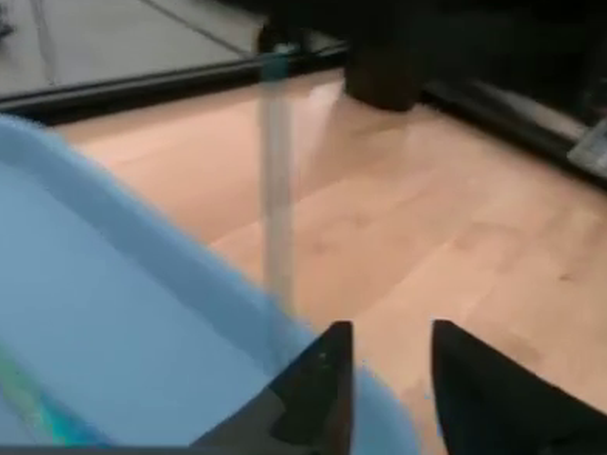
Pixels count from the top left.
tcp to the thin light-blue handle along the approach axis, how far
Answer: The axial distance from the jaws to the thin light-blue handle is 9.8 inches.
